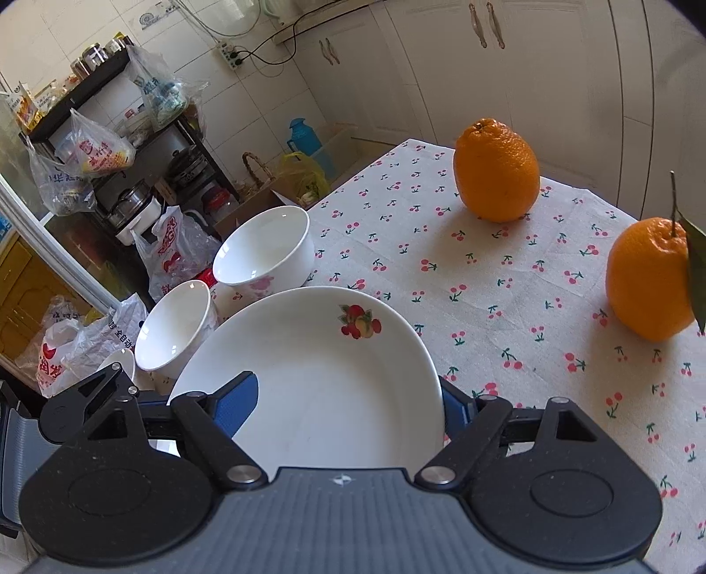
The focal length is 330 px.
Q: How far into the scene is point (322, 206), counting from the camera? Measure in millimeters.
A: 412 millimeters from the camera.
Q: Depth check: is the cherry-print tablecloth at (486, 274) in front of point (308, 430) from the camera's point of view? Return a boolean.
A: False
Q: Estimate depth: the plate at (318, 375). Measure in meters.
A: The depth is 0.169 meters.
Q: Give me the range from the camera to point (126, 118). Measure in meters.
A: 1.117 meters.
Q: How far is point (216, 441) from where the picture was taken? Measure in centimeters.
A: About 6.7 centimeters.
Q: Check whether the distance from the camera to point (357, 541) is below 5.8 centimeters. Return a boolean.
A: True
